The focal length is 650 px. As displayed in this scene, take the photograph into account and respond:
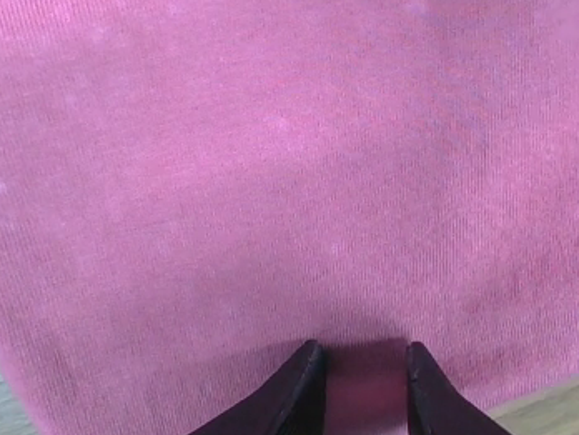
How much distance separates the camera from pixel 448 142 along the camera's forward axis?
0.433ft

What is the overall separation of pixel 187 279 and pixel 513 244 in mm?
70

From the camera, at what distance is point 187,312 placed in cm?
13.9

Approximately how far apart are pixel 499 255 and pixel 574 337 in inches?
1.13

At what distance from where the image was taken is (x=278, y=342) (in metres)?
0.14

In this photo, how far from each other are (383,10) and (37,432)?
0.384 feet

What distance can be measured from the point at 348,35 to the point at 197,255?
53mm

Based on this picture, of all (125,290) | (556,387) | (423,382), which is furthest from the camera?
(556,387)

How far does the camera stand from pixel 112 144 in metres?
0.13

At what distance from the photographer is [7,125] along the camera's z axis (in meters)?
0.13

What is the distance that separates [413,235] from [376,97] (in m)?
0.03

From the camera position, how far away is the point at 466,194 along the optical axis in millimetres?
135

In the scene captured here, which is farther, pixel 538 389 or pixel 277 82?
pixel 538 389

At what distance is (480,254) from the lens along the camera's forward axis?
13.8 cm

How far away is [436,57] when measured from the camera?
12.8 centimetres

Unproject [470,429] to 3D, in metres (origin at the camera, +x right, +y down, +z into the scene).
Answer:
(0.026, 0.030, 0.088)

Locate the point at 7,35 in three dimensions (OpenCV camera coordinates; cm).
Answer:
(-4.8, -3.1, 12.5)

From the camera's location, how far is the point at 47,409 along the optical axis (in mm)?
146

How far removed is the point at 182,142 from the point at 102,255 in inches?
1.10

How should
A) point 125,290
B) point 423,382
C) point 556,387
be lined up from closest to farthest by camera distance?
point 423,382, point 125,290, point 556,387

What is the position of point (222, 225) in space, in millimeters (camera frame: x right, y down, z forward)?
(-13, 2, 135)

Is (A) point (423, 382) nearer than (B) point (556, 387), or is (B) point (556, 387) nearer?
(A) point (423, 382)
